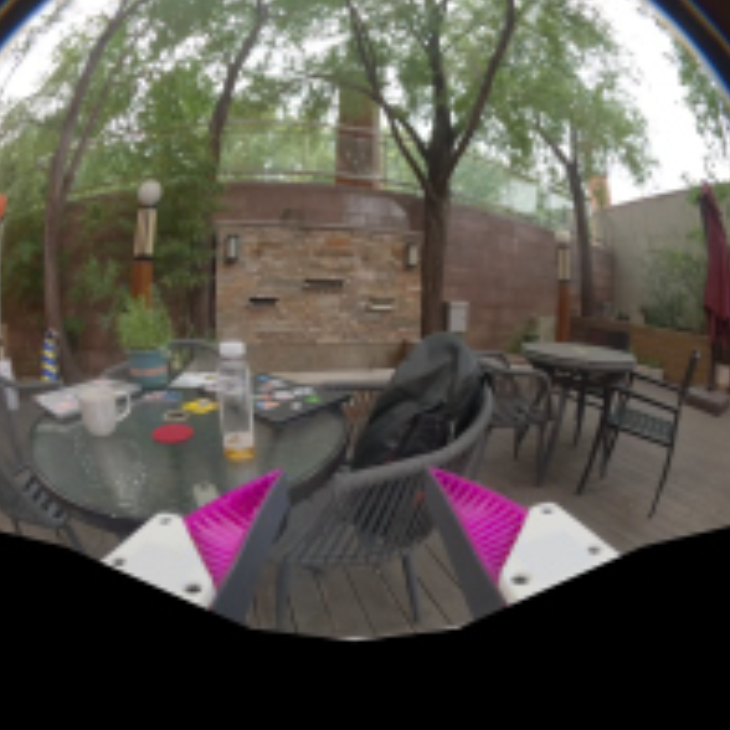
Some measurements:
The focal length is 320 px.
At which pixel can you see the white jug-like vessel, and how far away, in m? (102, 404), 0.5 m
